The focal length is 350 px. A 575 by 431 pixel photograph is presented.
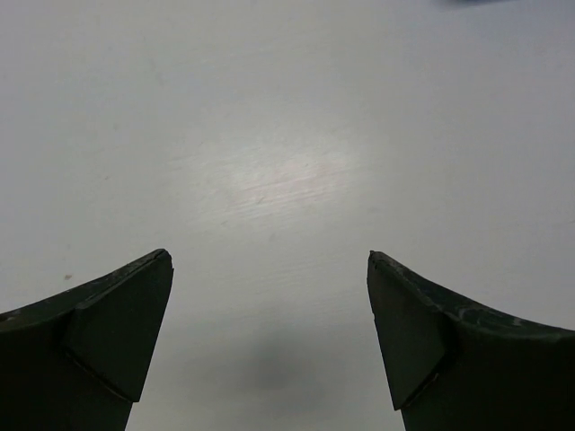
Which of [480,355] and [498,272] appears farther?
[498,272]

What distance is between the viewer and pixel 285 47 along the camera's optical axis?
0.357 m

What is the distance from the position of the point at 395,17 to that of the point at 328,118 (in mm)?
130

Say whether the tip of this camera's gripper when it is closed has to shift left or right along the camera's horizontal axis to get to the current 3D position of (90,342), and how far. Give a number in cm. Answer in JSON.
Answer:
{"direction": "left", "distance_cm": 4.2}

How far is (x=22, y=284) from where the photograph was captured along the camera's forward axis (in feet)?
1.099

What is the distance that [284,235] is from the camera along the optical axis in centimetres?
34.1

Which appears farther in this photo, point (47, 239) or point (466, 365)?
point (47, 239)

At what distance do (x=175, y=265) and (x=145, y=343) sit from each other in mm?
222

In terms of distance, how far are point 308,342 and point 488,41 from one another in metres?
0.355

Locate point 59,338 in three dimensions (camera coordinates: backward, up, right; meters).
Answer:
(-0.076, -0.026, -0.048)

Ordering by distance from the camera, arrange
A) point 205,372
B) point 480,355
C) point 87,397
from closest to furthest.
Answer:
point 480,355, point 87,397, point 205,372

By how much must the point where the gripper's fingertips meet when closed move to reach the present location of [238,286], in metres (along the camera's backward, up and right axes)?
(-0.187, -0.048, -0.035)

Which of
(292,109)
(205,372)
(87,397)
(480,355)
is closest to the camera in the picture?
(480,355)

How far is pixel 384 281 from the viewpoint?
0.400ft

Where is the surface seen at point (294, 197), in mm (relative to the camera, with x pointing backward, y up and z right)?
(-344, 20, 13)

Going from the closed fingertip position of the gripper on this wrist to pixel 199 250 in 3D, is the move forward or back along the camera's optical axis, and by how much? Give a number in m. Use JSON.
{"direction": "forward", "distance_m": 0.190}

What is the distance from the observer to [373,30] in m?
0.359

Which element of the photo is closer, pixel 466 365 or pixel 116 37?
pixel 466 365

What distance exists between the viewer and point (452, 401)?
7.5 cm

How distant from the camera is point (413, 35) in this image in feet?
1.179

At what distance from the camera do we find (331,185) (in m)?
0.345

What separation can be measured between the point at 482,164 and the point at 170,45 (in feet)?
1.102

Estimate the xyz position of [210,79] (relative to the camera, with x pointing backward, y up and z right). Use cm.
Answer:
(-35.3, 14.0, -7.0)

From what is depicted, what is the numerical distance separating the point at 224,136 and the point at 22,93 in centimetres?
20.8

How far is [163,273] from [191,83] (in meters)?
0.270

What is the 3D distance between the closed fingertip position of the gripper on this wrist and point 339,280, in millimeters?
202

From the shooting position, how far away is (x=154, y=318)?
0.131m
